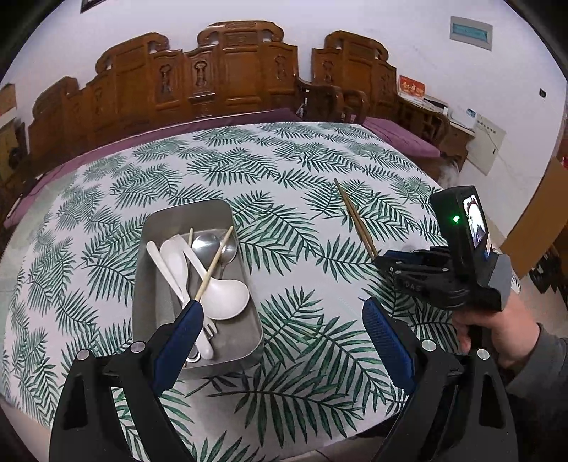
What's the spatial distance between the point at column 404, row 225 and the point at column 351, row 264? Use cm. Round it.
~16 cm

How far from the camera would you say the point at column 383, row 200 is? Use cm. Round it.
Maybe 40 cm.

Find which of the point at column 201, row 261 and the point at column 377, row 64 lies farther from the camera.
I think the point at column 377, row 64.

How far does the camera sit from the point at column 404, row 225? Use cm. Round it.
35 cm.

For this image, determine the depth of the point at column 351, row 264. Use cm. Round it.
About 29 cm.

Tell me how far into the scene the point at column 172, row 228 sits, measured from the camera. Use cm. Round it.
The point at column 172, row 228 sits about 29 cm away.

what is distance of the point at column 253, row 228 to the camera
Use cm. Round it.
Estimated at 33 cm.

